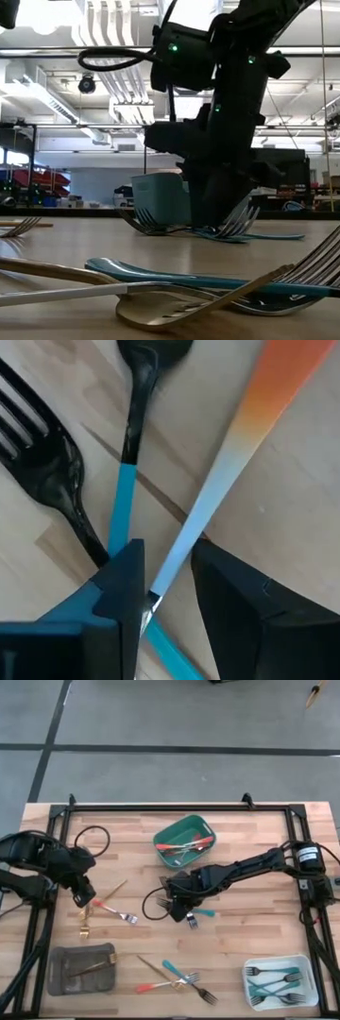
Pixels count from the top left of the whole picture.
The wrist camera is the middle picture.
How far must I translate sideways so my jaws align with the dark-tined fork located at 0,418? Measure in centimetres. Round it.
6 left
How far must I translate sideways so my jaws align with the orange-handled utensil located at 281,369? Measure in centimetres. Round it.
3 right
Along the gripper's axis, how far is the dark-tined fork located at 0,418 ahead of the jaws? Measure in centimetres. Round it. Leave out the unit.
2
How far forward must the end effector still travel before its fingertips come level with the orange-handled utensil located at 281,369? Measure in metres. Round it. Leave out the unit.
0.01
